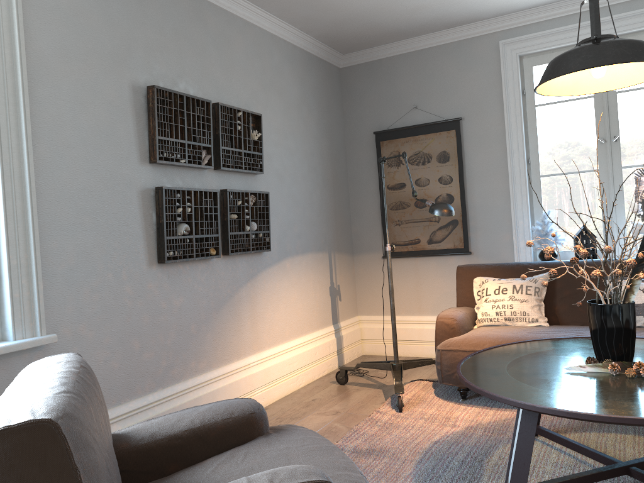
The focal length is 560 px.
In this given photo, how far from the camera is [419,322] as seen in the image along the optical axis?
4.86 metres

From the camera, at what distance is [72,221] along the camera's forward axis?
257 cm

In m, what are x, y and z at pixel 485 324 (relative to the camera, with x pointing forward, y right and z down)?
(3.75, 1.10, 0.58)

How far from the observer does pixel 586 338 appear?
2.89m

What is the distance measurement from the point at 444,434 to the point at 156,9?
281 cm

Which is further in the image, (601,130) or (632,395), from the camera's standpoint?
(601,130)

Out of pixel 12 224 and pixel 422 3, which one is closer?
pixel 12 224

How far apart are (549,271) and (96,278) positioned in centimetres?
205

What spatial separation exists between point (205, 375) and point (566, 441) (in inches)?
76.8

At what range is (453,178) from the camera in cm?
466

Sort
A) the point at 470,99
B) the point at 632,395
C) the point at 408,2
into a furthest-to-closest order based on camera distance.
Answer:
1. the point at 470,99
2. the point at 408,2
3. the point at 632,395

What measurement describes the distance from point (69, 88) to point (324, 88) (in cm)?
262

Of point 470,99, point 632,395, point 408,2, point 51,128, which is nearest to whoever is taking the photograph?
point 632,395

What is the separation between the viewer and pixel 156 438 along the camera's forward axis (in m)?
1.80

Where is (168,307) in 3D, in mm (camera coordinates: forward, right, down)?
(3069, -846, 385)

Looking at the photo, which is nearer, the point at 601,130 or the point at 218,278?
the point at 218,278

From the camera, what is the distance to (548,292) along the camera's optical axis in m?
3.77

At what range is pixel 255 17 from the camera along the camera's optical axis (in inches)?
155

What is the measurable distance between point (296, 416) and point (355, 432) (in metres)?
0.58

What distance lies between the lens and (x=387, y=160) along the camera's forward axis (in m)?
4.92

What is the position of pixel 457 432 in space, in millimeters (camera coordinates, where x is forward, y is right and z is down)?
(2968, 721, 1035)

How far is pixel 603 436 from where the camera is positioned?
9.15 ft

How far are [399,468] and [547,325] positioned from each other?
1557 millimetres
